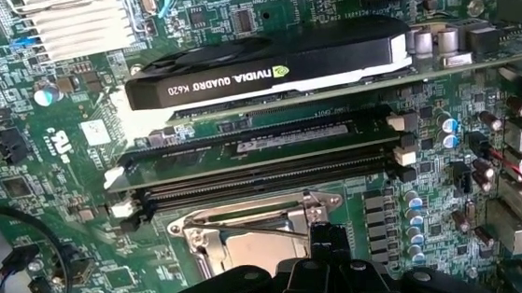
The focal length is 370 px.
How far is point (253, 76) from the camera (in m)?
0.109
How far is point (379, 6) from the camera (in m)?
0.170
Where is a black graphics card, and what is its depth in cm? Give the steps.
Pixel: (339, 52)
Endpoints: (125, 88), (404, 42)
Span in the image = sqrt((404 - 125)**2 + (88 - 42)**2) = 283 px
Physical span ~ 8.6 cm
Depth = focal length * physical span / span in the image = 370 * 8.6 / 283 = 11.2 cm
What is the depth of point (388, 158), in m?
0.195
